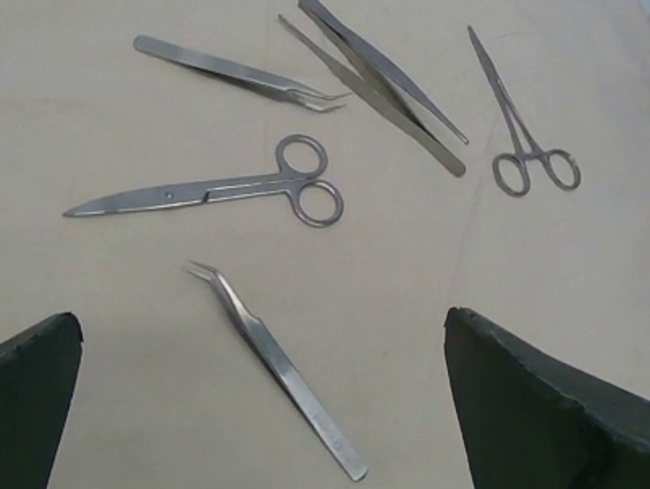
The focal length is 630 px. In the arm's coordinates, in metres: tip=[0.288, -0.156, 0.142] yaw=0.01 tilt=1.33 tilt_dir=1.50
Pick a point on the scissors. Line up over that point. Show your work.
Scissors: at (290, 182)
Spot straight below the gripper: (178, 415)
Error right in the picture ≈ 0.047 m
Error up in the picture ≈ 0.118 m
Picture right, in the arm's axes = (cos(yaw), sin(yaw)) = (cos(0.01), sin(0.01)) = (1.000, 0.010)
Picture up, in the arm's axes = (-sin(yaw), cos(yaw)) = (-0.010, 1.000)
Move = error right * picture right + error up * picture up = 0.047 * (1.000, 0.010) + 0.118 * (-0.010, 1.000) = (0.046, 0.118) m
Target = tip + move = (0.288, -0.156) + (0.046, 0.118) = (0.334, -0.038) m
Distance to move = sqrt(0.046^2 + 0.118^2) = 0.127 m
Already lined up (within 0.02 m)? 0.127 >= 0.02, so no
